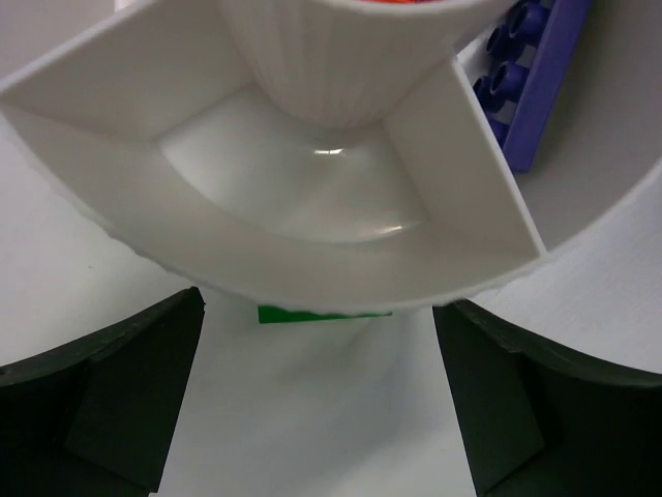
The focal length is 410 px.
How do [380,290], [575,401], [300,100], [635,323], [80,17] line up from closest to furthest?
[575,401], [380,290], [300,100], [80,17], [635,323]

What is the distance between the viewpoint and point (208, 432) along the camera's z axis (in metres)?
0.177

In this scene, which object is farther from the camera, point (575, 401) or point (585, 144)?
point (585, 144)

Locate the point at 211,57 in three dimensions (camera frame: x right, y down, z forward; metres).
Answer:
(-0.031, -0.048, 0.102)

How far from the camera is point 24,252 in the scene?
0.161m

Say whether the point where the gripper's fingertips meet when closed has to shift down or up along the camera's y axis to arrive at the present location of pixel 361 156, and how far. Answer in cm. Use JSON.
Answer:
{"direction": "up", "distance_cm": 5.2}

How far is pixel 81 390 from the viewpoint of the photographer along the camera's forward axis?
7.9 centimetres

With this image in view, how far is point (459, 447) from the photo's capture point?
18.6 cm

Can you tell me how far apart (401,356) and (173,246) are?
4.93 inches

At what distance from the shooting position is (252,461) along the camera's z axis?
0.181 m

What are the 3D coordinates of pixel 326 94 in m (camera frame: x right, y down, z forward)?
(-0.002, -0.035, 0.091)

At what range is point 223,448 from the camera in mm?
179

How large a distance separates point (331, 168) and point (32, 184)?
11.8 centimetres

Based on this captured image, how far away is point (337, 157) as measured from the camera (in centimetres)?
14.7

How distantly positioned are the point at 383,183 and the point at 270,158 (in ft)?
0.137

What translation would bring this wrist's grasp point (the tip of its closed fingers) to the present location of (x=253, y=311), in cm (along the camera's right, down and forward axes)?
(-2.7, 0.8, 2.1)

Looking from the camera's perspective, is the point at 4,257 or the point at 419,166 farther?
the point at 4,257

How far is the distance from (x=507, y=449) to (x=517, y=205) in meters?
0.054

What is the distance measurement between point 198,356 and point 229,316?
22mm

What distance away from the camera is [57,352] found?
89mm

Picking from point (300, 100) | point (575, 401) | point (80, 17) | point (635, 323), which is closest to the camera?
point (575, 401)

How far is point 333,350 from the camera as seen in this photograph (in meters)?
0.175

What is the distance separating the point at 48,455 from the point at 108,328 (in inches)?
1.51

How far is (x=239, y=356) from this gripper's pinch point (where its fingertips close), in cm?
5.0

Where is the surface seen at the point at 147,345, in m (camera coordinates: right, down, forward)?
(-0.050, 0.025, 0.107)

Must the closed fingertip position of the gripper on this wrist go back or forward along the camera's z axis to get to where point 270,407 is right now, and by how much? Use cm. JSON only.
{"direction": "forward", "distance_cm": 2.8}

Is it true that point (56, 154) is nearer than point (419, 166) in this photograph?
Yes
